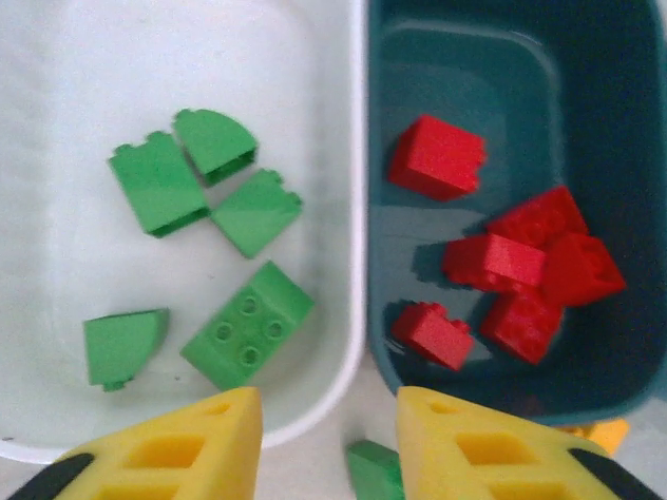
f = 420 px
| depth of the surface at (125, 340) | 18.5 centimeters |
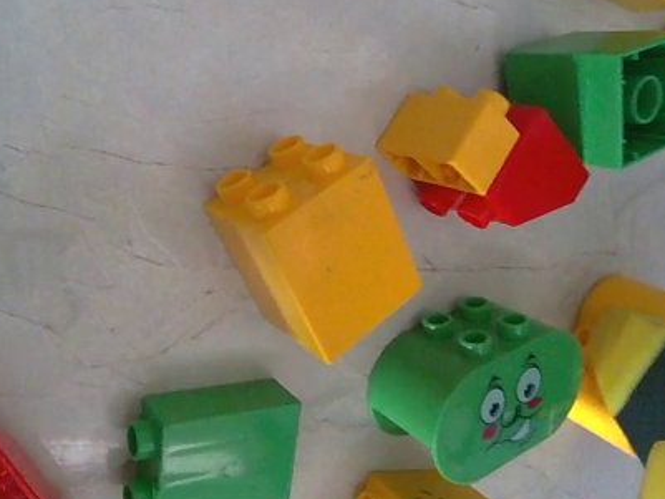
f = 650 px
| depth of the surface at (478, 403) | 18.6 centimeters |
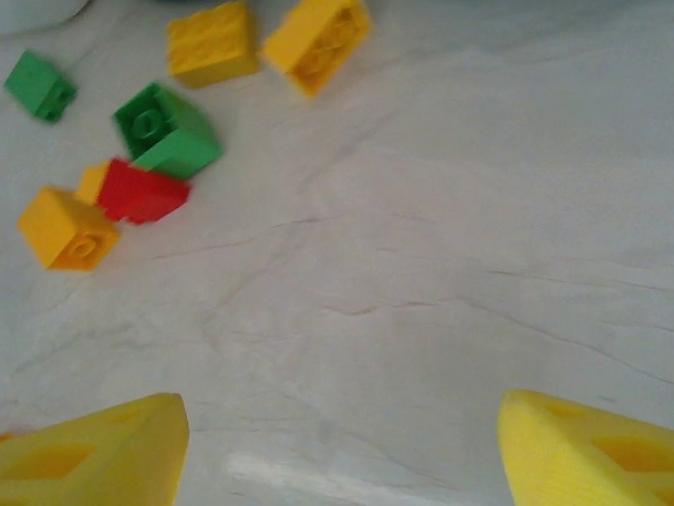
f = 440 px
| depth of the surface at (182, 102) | 22.6 centimeters |
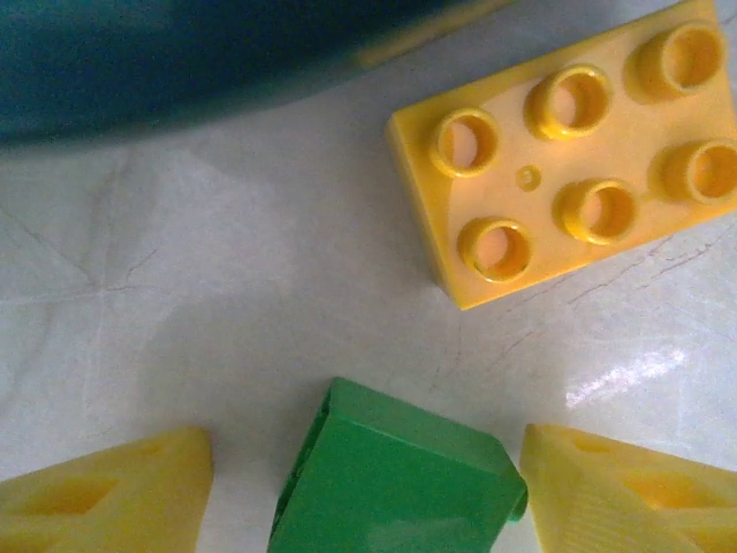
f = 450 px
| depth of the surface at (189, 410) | 9.2 centimeters |
